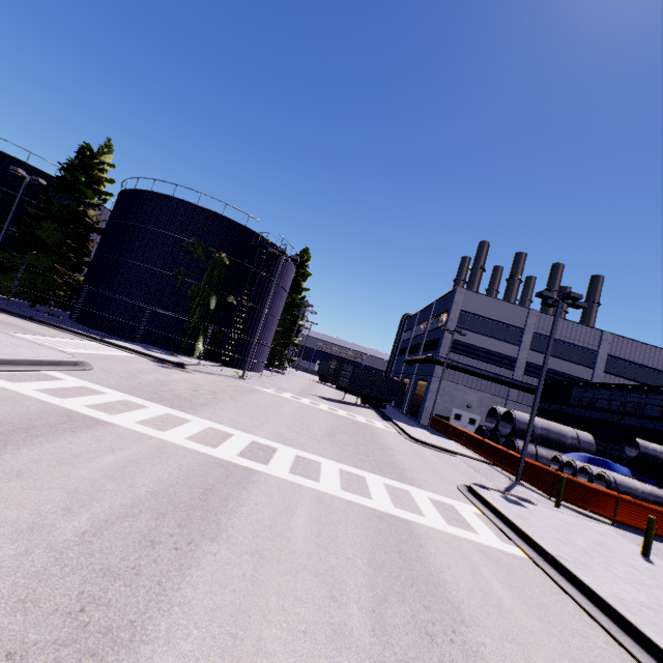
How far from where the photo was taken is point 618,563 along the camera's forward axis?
340 inches

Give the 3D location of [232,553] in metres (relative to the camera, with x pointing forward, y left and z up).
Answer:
(4.61, 1.38, -3.09)

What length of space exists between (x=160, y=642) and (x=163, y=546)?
1.42 metres

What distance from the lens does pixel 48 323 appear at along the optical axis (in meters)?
21.0

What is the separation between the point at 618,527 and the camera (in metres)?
13.7

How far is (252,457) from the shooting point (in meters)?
8.74

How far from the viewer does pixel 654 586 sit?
7.70 m

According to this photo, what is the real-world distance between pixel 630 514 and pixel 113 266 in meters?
35.8

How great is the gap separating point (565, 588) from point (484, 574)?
6.11 feet

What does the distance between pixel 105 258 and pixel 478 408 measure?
124ft

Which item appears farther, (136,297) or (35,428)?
(136,297)

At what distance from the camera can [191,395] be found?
14.0m

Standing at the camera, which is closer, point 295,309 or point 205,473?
point 205,473

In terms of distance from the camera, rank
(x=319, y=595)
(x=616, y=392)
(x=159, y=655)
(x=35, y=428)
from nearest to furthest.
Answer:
(x=159, y=655) < (x=319, y=595) < (x=35, y=428) < (x=616, y=392)

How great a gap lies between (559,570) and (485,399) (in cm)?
2949

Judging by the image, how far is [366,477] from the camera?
10.2 m

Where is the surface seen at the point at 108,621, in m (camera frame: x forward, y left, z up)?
(3.09, 2.08, -2.70)

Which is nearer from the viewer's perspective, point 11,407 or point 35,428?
point 35,428

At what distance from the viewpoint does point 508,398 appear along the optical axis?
3444 cm

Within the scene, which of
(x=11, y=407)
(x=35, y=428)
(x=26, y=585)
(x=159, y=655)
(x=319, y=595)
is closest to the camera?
(x=159, y=655)

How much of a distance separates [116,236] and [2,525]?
1172 inches

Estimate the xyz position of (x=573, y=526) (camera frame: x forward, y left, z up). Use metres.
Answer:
(10.93, -7.98, -6.44)

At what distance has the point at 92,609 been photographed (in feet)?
10.4
